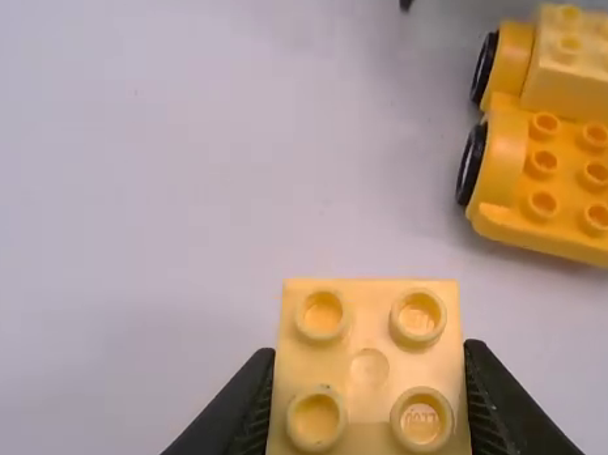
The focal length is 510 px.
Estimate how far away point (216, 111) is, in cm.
18.6
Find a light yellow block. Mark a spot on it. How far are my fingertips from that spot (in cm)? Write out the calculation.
Where the fingertips would meet: at (369, 374), depth ≈ 9.5 cm
Light yellow block: at (369, 399), depth ≈ 8.0 cm
Ahead = object depth − fingertip depth = 8.0 − 9.5 = -1.5 cm
Right of the fingertips ≈ 0.0 cm
Down from the fingertips ≈ -0.1 cm
Distance = √(ahead² + right² + down²) = √((-1.5)² + 0.0² + (-0.1)²) = 1.5 cm
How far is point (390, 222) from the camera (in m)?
0.165
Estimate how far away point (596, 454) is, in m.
0.131
